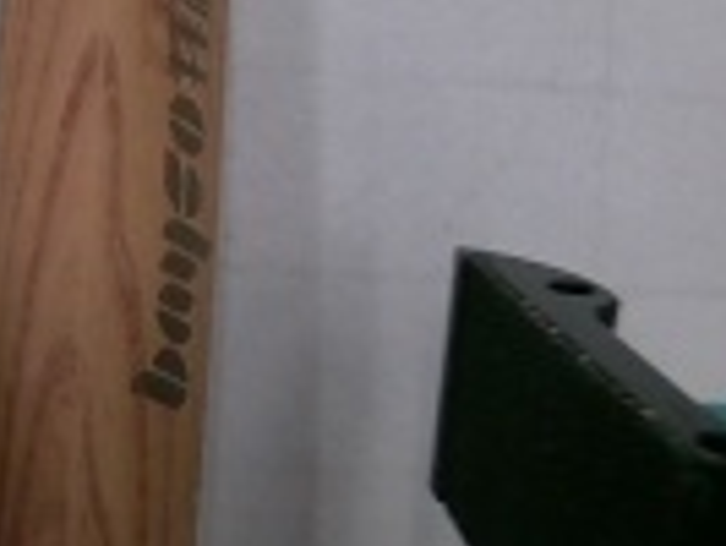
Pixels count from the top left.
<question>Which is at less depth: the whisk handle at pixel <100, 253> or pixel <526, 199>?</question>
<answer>whisk handle at pixel <100, 253></answer>
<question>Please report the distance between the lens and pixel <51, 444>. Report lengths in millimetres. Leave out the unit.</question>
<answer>90</answer>
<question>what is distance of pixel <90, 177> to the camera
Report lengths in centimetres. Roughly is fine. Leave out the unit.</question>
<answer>9</answer>
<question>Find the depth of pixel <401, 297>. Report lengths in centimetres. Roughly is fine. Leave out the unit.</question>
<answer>13</answer>
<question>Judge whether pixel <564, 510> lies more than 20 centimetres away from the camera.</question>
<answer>No</answer>
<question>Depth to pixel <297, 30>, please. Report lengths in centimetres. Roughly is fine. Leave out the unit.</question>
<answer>12</answer>
